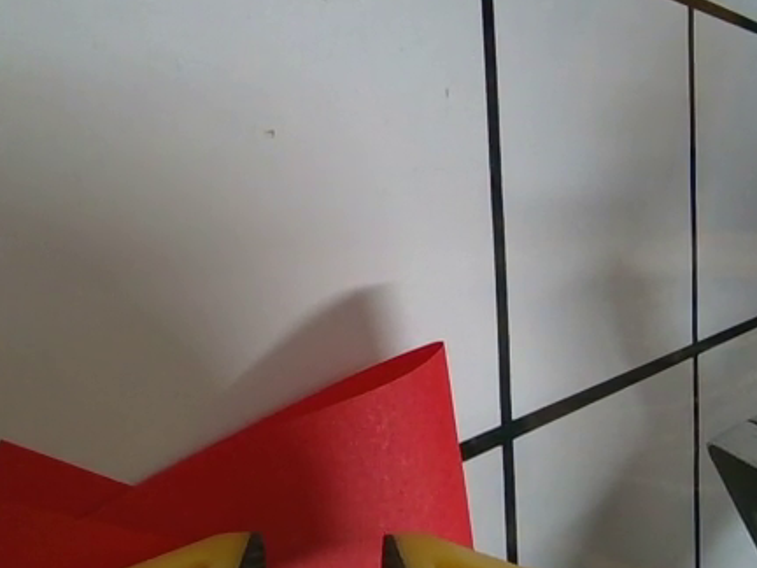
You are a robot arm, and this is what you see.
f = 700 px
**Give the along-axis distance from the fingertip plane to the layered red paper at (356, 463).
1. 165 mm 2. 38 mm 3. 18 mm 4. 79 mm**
3.

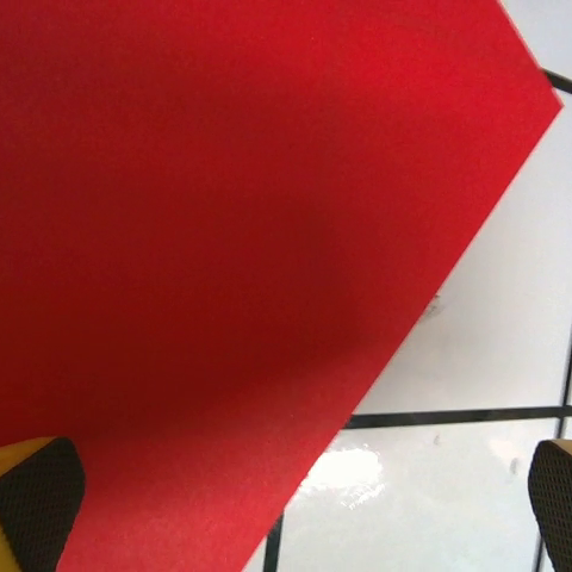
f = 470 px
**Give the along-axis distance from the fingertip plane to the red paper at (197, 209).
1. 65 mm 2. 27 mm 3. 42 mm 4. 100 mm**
2.

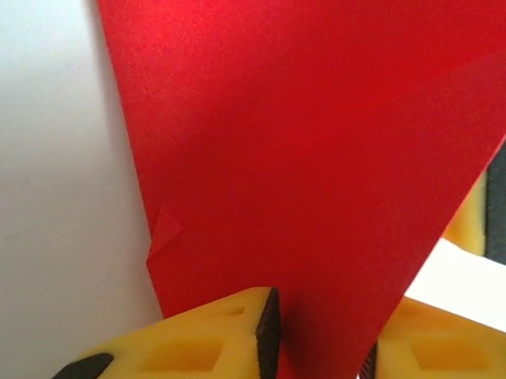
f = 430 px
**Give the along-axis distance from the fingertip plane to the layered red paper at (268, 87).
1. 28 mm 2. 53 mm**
1.

